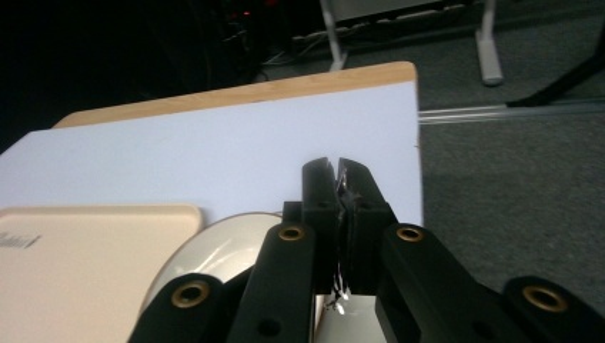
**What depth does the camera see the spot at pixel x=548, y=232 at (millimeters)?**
841 mm

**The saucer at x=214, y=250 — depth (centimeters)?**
21.6 cm

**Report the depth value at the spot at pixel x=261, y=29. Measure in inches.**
81.9 in

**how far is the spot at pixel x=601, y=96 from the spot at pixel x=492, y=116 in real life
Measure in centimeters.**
35.7 cm

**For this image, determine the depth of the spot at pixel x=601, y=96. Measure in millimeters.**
1119 mm

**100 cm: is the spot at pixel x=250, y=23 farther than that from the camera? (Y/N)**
Y

